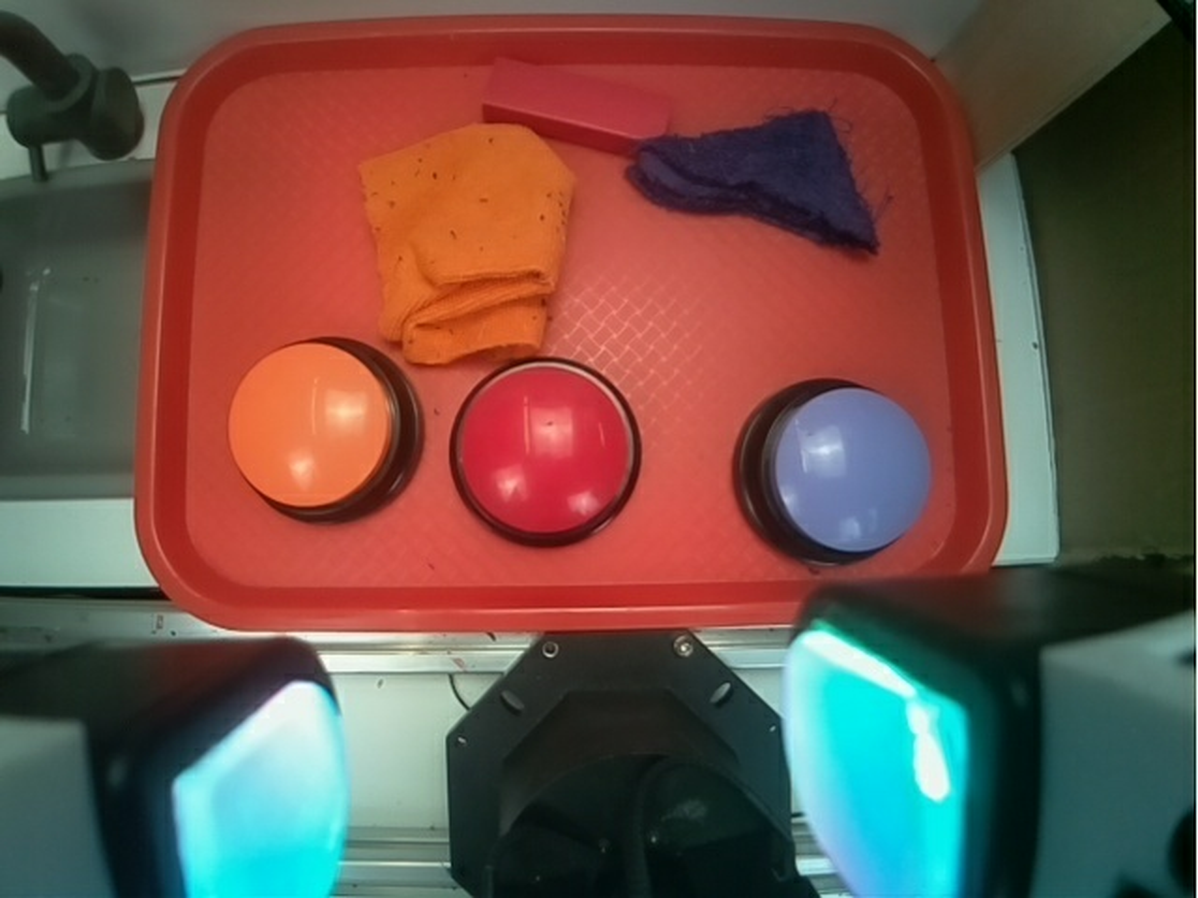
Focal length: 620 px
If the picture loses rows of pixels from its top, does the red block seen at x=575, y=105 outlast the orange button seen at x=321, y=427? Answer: No
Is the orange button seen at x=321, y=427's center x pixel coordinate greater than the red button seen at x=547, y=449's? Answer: No
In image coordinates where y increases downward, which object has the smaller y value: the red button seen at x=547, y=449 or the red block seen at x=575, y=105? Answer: The red block
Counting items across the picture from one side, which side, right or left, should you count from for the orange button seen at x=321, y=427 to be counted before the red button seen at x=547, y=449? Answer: Left
